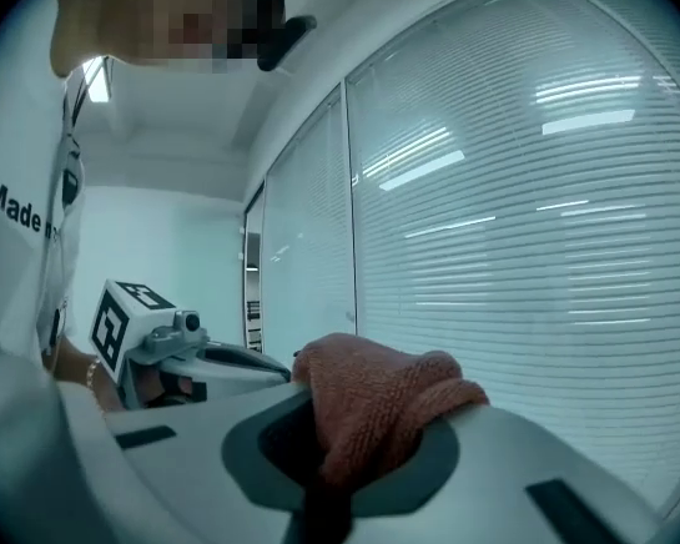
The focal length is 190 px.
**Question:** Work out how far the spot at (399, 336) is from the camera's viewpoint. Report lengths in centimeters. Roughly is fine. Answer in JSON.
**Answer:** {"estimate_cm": 53}

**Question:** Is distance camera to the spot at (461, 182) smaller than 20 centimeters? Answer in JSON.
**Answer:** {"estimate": false}

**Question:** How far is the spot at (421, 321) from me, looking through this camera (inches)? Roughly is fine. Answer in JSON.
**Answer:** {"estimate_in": 19}

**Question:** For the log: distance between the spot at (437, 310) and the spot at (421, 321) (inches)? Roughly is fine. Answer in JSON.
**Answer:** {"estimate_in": 2}

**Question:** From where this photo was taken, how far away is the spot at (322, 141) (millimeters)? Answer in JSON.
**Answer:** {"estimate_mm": 927}

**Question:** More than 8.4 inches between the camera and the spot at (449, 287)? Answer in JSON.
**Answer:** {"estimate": true}

